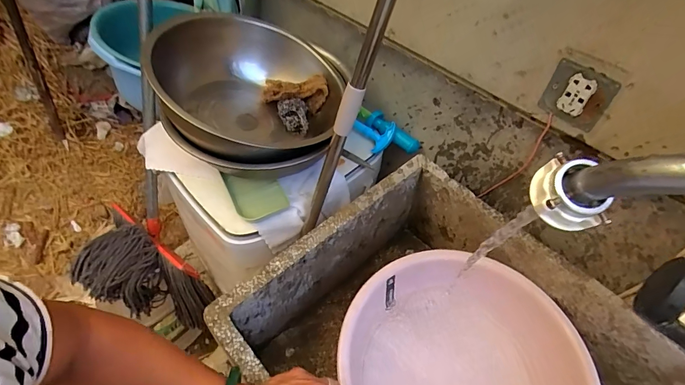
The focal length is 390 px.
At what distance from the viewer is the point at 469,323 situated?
69.2 centimetres

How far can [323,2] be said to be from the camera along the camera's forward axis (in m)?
0.823

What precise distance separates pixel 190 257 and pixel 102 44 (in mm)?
820

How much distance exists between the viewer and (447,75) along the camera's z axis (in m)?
0.685

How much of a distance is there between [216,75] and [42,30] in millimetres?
1386

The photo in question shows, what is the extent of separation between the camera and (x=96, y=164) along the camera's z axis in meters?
1.632

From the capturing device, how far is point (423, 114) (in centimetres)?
77.7

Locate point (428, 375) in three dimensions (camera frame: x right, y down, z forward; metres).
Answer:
(0.145, 0.306, 0.654)

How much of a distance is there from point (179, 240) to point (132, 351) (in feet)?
3.920

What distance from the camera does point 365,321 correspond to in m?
0.654

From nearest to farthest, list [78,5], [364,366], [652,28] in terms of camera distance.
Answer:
[652,28] < [364,366] < [78,5]

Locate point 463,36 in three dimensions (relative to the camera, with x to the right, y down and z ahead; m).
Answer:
(0.200, -0.257, 0.634)

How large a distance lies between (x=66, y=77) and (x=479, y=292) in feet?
6.120

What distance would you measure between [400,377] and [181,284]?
0.637m

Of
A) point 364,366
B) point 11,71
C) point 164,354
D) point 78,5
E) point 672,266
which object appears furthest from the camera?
point 11,71

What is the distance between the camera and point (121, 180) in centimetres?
160.6

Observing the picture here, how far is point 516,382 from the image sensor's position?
615mm

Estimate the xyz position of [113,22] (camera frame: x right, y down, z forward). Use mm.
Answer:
(-565, -420, 951)

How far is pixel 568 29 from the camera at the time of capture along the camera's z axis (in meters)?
0.499

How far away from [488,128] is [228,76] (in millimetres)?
539

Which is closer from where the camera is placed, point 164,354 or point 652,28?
point 164,354

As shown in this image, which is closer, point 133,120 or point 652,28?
point 652,28

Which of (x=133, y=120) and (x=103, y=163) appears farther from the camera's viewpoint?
(x=133, y=120)
